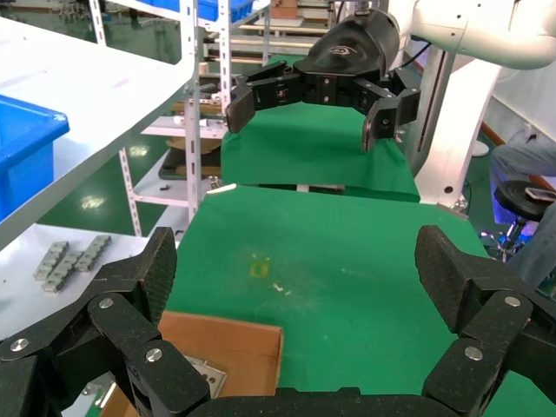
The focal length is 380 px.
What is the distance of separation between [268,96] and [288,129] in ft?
3.44

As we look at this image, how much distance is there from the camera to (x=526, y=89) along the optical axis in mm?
3067

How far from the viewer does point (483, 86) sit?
1688 mm

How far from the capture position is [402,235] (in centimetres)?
77.9

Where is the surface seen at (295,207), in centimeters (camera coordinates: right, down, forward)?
(3.9, -0.3, 84.8)

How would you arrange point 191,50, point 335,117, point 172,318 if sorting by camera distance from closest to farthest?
point 172,318
point 191,50
point 335,117

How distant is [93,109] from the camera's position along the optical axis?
1.665 feet

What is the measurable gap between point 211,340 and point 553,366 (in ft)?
1.56

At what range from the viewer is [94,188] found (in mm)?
2346

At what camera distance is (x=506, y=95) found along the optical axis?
10.956 ft

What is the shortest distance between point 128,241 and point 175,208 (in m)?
1.33

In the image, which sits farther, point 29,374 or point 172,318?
point 172,318

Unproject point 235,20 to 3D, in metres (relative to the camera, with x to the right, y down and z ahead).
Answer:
(-0.160, -0.710, 1.425)

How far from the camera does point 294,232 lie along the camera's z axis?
769mm

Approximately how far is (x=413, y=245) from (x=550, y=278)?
1.76 m

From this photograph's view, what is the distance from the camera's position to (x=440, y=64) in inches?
67.48

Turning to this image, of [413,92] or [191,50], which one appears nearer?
[413,92]

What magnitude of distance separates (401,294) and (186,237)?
1.350 ft

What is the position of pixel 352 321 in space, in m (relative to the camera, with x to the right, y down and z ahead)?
(0.114, 0.175, 0.584)

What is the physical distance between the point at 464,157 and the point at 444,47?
147.2 centimetres

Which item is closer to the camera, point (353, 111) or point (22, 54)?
point (22, 54)

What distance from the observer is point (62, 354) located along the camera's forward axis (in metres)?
0.09

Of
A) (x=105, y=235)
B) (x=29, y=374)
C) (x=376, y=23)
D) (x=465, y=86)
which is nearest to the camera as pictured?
(x=29, y=374)
